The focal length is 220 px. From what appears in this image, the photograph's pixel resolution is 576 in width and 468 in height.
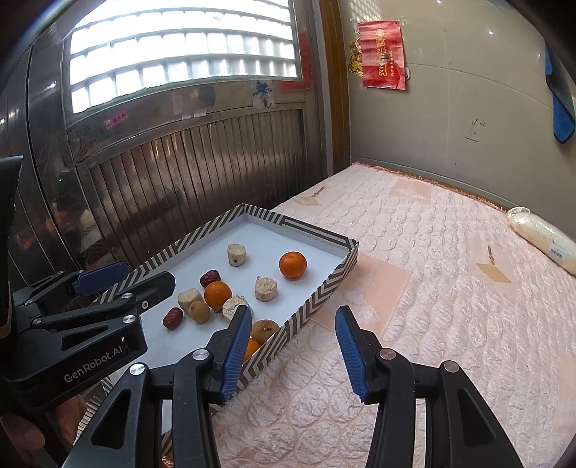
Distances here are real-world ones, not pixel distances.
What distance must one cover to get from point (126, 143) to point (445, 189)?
0.742 metres

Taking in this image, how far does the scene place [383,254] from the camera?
0.303m

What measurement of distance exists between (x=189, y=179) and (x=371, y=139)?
658 mm

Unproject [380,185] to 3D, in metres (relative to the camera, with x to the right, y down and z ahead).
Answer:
(0.229, -0.176, 0.506)

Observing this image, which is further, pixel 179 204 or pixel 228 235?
pixel 179 204

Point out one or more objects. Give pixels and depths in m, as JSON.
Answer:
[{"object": "pink quilted mattress", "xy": [432, 288], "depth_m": 0.242}]

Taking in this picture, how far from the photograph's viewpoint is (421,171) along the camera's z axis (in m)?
0.648

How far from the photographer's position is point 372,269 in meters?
0.280

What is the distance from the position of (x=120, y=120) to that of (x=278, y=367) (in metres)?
0.440

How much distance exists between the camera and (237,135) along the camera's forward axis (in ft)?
1.520

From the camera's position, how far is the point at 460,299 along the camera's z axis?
0.724ft

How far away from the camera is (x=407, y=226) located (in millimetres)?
354

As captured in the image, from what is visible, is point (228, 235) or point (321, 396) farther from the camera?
point (228, 235)

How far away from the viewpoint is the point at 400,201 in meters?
0.434

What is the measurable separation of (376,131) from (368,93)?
0.502 ft

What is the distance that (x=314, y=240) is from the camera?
1.047ft

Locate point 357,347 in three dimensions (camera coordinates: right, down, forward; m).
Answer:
(0.028, 0.037, 0.082)

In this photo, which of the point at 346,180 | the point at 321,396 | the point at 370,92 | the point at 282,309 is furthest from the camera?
the point at 370,92
